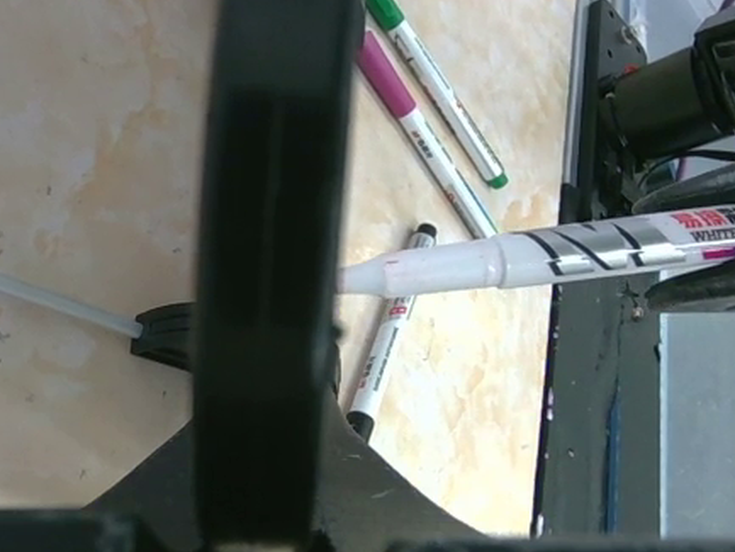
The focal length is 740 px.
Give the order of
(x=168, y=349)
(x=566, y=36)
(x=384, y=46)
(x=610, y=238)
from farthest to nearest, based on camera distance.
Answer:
(x=566, y=36)
(x=384, y=46)
(x=168, y=349)
(x=610, y=238)

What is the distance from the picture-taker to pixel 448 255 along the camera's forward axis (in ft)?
0.433

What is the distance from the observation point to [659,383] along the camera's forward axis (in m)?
0.492

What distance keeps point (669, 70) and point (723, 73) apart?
44mm

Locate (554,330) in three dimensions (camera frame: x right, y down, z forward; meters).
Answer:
(0.100, 0.030, 0.416)

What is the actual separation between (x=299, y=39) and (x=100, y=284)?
7.30 inches

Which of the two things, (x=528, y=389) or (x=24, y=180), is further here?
(x=528, y=389)

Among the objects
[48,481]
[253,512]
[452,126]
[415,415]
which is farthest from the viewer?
[452,126]

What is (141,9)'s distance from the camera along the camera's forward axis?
0.251m

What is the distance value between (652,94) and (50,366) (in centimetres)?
41.7

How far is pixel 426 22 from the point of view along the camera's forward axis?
1.278 ft

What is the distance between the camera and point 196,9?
269mm

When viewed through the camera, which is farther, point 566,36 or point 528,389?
point 566,36

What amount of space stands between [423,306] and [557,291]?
0.413 feet

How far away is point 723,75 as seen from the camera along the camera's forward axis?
44.3cm

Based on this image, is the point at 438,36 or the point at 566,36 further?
the point at 566,36

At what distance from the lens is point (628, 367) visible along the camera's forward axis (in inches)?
18.27

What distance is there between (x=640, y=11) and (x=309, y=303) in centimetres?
66.2

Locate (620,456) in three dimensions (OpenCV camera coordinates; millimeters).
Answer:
(141, 102, 432)

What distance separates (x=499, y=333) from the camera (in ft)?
1.233

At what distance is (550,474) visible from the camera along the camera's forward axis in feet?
1.244

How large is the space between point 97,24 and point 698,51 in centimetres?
36.8

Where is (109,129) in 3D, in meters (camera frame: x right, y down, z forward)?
(-0.084, -0.047, 0.230)
